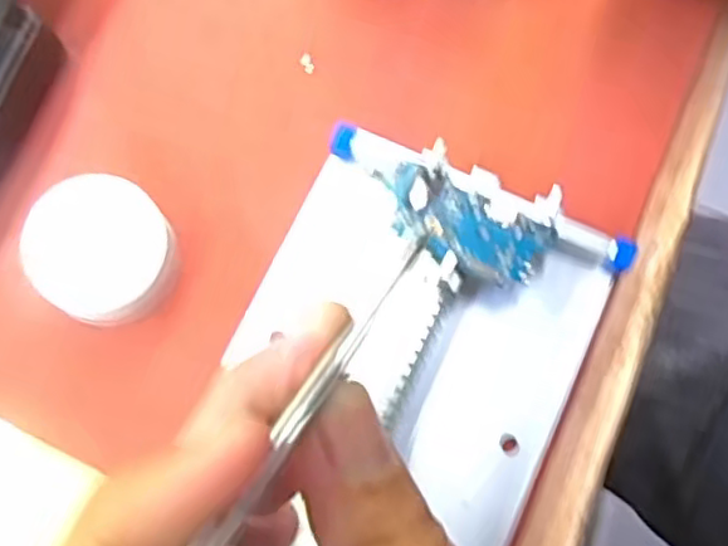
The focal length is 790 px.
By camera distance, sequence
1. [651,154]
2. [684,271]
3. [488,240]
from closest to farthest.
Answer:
1. [488,240]
2. [651,154]
3. [684,271]

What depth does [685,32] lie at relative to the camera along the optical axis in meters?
0.222

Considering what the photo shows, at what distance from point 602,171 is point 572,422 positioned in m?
0.067

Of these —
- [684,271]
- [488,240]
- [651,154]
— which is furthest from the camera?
[684,271]

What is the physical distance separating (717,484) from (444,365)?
0.212m

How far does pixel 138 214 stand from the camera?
0.659 ft

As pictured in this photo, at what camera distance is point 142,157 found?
21.3cm

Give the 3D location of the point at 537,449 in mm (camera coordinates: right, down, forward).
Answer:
(43, 44, 196)

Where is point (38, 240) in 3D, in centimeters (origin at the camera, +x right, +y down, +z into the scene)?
(-8.0, -0.8, 19.5)

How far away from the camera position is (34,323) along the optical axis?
0.204 meters

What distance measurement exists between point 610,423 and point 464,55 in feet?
0.358

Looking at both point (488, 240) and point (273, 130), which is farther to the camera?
point (273, 130)

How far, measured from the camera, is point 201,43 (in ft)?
0.742

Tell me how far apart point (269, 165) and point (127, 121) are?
0.135ft

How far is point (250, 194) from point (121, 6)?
0.237ft

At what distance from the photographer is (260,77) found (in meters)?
0.223

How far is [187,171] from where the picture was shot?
213 mm

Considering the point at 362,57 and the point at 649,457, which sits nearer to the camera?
the point at 362,57

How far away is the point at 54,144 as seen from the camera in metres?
0.219

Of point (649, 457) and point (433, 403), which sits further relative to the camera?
point (649, 457)

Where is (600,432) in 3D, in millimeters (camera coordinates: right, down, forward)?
(61, 41, 204)

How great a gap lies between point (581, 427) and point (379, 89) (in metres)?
0.107

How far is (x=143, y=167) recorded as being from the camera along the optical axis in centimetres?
21.2
